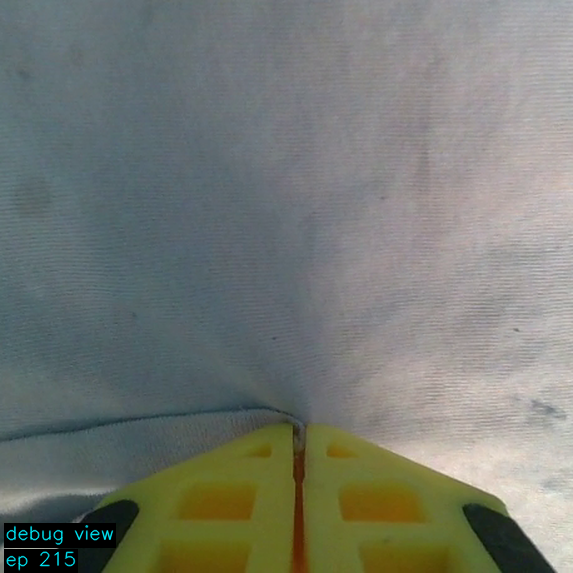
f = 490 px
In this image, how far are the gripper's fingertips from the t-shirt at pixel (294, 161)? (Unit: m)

About 0.056 m.

